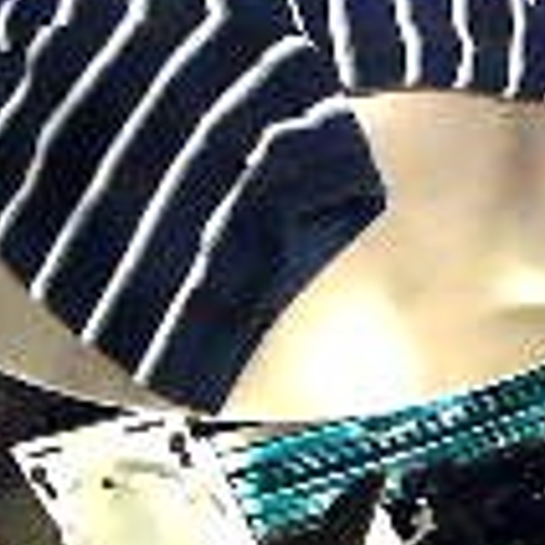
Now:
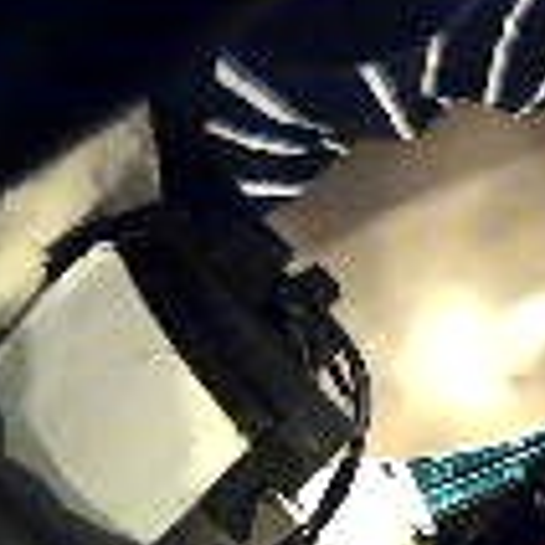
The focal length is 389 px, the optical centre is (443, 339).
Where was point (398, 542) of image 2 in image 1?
out of view
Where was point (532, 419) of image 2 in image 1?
[413, 379]
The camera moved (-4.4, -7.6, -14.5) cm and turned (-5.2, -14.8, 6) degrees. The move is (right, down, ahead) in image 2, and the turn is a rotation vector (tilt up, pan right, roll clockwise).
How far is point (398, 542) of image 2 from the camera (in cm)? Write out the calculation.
Match in image 1: out of view, so can't triangulate
Depth by eye: about 36.1 cm
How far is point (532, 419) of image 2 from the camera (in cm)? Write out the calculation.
Match in image 1: (413, 379)
Lens distortion: small
With the camera's turn undone = (413, 379) rotated by (5.2, 14.8, -6) degrees = (517, 341)
Parallax in y = 341 - 419 = -78 px
Pixels from centre = 341 - 339 = 2 px
Depth = (focal length * move down - pixels from centre * move ahead) / parallax = (389 * (-7.6) - 2 * (-14.5)) / (-78) = (-2956.4 - (-29)) / (-78) = -2927.4 / (-78) = 37.5 cm
